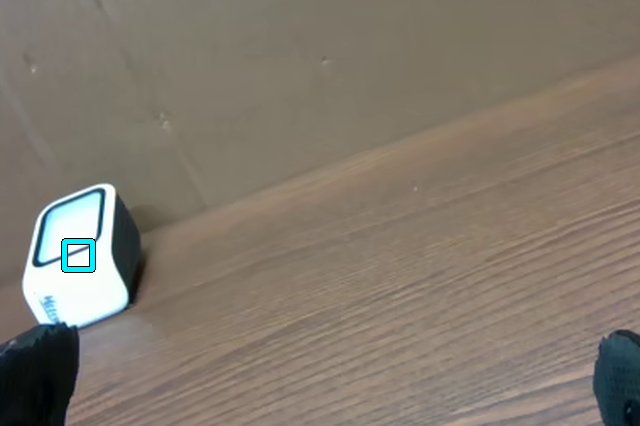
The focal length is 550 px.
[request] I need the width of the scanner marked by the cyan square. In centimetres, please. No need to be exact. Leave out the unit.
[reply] 12
